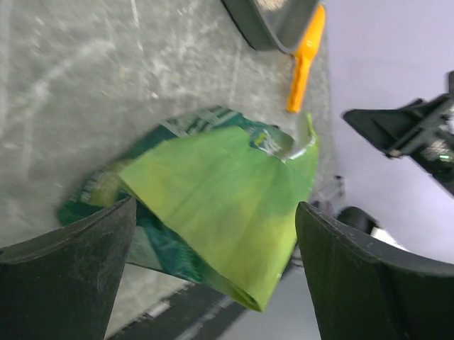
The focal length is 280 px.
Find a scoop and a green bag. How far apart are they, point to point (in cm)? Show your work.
Scoop: at (305, 54), depth ≈ 55.9 cm
Green bag: at (169, 249), depth ≈ 22.4 cm
Gap in the image plane ≈ 36.4 cm
Depth gap = 55.9 - 22.4 = 33.5 cm
Distance = √(gap in the image plane² + depth gap²) = √(36.4² + 33.5²) = 49.5 cm
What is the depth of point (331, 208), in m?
0.796
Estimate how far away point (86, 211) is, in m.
0.234
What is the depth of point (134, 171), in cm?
15.3
